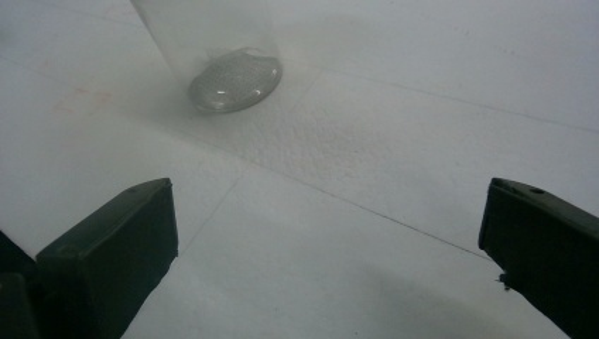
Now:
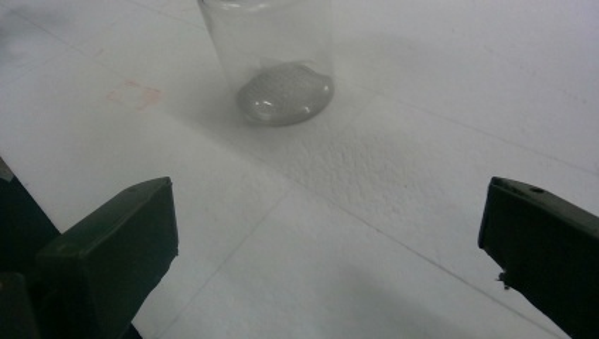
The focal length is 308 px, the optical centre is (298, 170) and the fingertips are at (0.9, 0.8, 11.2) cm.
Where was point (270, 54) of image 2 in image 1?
[215, 44]
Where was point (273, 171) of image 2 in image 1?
[228, 155]
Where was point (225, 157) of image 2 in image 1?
[181, 149]
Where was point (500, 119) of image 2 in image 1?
[439, 78]
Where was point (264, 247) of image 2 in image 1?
[225, 227]
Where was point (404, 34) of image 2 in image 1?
[345, 11]
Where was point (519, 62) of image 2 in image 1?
[453, 24]
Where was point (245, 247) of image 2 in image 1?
[206, 230]
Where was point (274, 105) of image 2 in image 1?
[225, 92]
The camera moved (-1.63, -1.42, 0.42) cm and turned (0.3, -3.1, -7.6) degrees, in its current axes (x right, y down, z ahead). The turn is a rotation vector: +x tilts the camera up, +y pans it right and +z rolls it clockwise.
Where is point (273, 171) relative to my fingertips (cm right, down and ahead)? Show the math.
Match in image 1: (228, 155)
Lens distortion: small
Corrected for the turn = (228, 155) rotated by (-0.3, 3.1, 7.6) degrees = (248, 149)
Shift in x = 248 - 273 = -25 px
Pixels from centre = 248 - 298 = -50 px
Depth = (focal length * move right - pixels from centre * move ahead) / shift = (308 * (-1.63) - (-50) * 0.42) / (-25) = (-502.04 - (-21)) / (-25) = -481.04 / (-25) = 19.2 cm
Right of the camera = (x - centre x) * depth / focal length = (273 - 298) * 19.2 / 308 = -1.6 cm
Down from the camera = (y - centre y) * depth / focal length = (171 - 170) * 19.2 / 308 = 0.1 cm
Offset = (right, down, depth) - fingertips = (-1.6, 0.1, 19.2) - (0.9, 0.8, 11.2) = (-2.5, -0.7, 8.0) cm
Would closing now pinch that exact spot? no
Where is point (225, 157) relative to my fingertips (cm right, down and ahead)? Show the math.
Match in image 1: (181, 149)
Lens distortion: small
Corrected for the turn = (181, 149) rotated by (-0.3, 3.1, 7.6) degrees = (203, 137)
Shift in x = 203 - 225 = -22 px
Pixels from centre = 203 - 298 = -95 px
Depth = (focal length * move right - pixels from centre * move ahead) / shift = (308 * (-1.63) - (-95) * 0.42) / (-22) = (-502.04 - (-39.9)) / (-22) = -462.14 / (-22) = 21.0 cm
Right of the camera = (x - centre x) * depth / focal length = (225 - 298) * 21.0 / 308 = -5.0 cm
Down from the camera = (y - centre y) * depth / focal length = (157 - 170) * 21.0 / 308 = -0.9 cm
Offset = (right, down, depth) - fingertips = (-5.0, -0.9, 21.0) - (0.9, 0.8, 11.2) = (-5.9, -1.7, 9.8) cm
Would closing now pinch that exact spot? no
